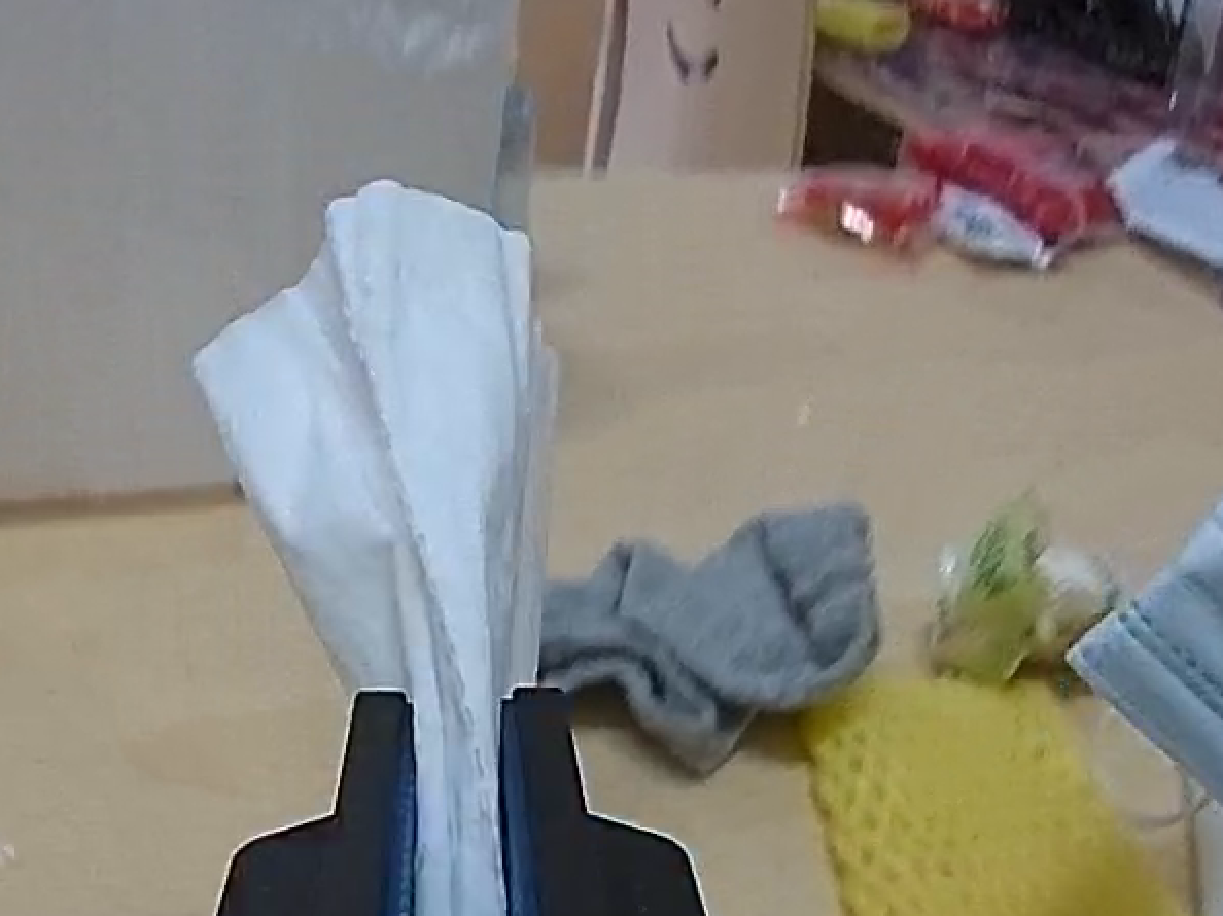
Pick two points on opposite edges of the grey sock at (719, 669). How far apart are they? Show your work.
True size ≈ 4.8 cm
Endpoints: (696, 557), (736, 750)
Size in pixels = √((736 − 696)² + (750 − 557)²) = 197 px
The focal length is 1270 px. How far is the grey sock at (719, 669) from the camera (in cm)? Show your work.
Distance = focal length × true size / size in pixels = 1270 × 4.8 / 197 = 30.9 cm
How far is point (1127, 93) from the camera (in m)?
1.05
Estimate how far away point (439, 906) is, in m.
0.10
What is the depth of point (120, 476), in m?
0.35
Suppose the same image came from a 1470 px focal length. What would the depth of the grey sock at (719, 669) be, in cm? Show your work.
Distance = focal length × true size / size in pixels = 1470 × 4.8 / 197 = 35.8 cm
